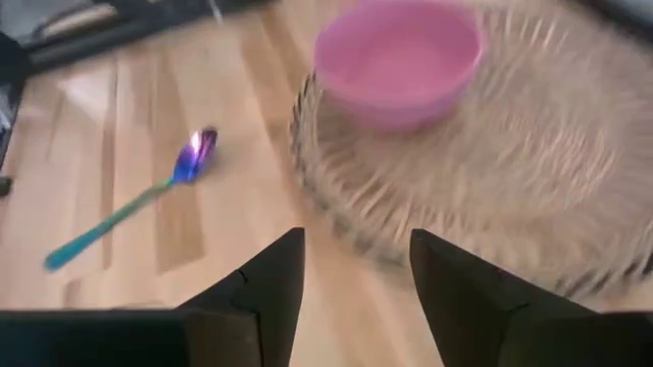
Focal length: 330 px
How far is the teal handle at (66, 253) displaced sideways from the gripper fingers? Something like 0.27 m left.
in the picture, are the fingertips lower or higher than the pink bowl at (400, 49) The fingertips are lower in the picture.
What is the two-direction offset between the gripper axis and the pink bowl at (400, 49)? Move the gripper 0.07 m right and 0.07 m up.
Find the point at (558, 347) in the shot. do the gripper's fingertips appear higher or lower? The gripper's fingertips are higher in the shot.
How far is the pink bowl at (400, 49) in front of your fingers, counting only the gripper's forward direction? Approx. 0.29 m.
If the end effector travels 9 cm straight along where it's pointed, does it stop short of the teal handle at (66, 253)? Yes
